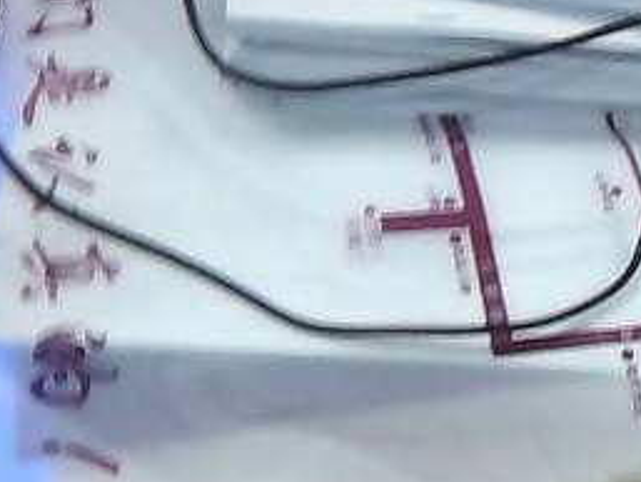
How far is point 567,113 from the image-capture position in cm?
38.0

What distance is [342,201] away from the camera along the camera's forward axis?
353mm

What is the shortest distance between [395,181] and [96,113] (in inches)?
3.65

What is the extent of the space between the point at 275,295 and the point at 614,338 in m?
0.100

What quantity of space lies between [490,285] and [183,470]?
0.335 ft

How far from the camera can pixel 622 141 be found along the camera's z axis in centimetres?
37.3

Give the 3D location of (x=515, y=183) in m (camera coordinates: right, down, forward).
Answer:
(0.062, -0.019, 0.359)

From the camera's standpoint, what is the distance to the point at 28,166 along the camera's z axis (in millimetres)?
359

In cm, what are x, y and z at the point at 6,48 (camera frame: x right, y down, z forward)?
(-9.6, -6.0, 38.5)

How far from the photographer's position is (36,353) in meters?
0.330

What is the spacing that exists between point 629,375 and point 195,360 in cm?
12.5

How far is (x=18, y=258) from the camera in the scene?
0.344 meters

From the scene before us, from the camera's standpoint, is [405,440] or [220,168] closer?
[405,440]

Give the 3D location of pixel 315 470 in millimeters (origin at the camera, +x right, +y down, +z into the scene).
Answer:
(-2, 64, 320)

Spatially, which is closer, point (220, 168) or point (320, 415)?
point (320, 415)

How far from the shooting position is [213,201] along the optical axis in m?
0.351

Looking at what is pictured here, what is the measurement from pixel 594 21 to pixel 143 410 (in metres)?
0.182

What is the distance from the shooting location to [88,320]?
1.088 feet

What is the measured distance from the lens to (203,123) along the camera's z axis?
0.365 m

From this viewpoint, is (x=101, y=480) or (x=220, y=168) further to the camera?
(x=220, y=168)

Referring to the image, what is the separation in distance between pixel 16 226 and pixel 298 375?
0.303ft
